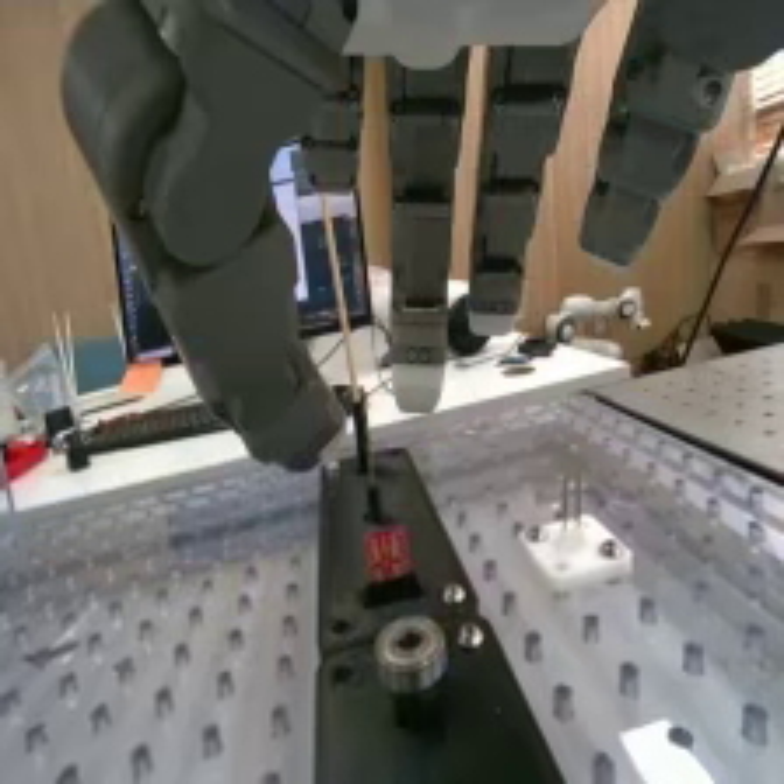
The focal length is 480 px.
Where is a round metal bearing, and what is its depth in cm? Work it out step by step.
Position in the image: (411, 652)
Edge pixels: (376, 656), (446, 656)
Apparent span = 446 - 376 = 70 px
Actual span ≈ 2.3 cm
Distance from the camera = focal length × actual span / apparent span = 480 × 2.3 / 70 = 15.8 cm
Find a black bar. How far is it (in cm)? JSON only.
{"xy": [481, 726], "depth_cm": 14.8}
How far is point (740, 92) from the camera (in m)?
2.811
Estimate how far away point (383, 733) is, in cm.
15.1
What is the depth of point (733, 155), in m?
2.809
